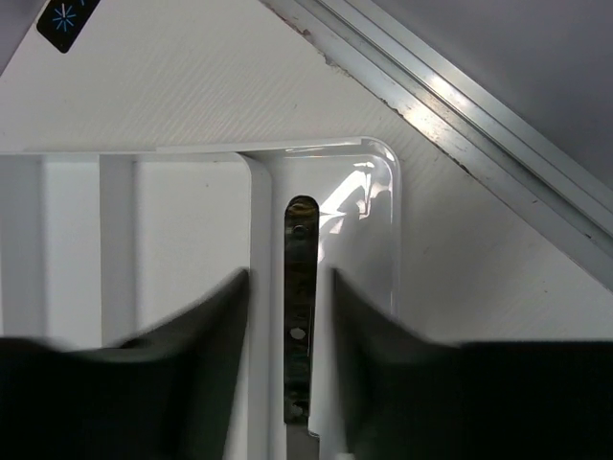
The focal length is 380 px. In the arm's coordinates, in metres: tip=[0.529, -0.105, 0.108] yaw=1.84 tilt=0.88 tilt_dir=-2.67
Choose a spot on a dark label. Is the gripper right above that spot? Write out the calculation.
Dark label: pixel (62, 19)
Going straight down, the gripper lands at: (330, 257)
Offset right in the picture: about -0.198 m
Offset up in the picture: about 0.168 m
Picture right, in the arm's axes = (cos(yaw), sin(yaw)) = (cos(1.84), sin(1.84)) = (-0.266, 0.964)
Picture up, in the arm's axes = (-sin(yaw), cos(yaw)) = (-0.964, -0.266)
Move = offset right * picture right + offset up * picture up = -0.198 * (-0.266, 0.964) + 0.168 * (-0.964, -0.266) = (-0.109, -0.236) m
New position = tip + move = (0.529, -0.105) + (-0.109, -0.236) = (0.420, -0.341) m
Distance to move = sqrt((-0.109)^2 + (-0.236)^2) = 0.260 m
Lined up (within 0.02 m)? 0.260 >= 0.02, so no
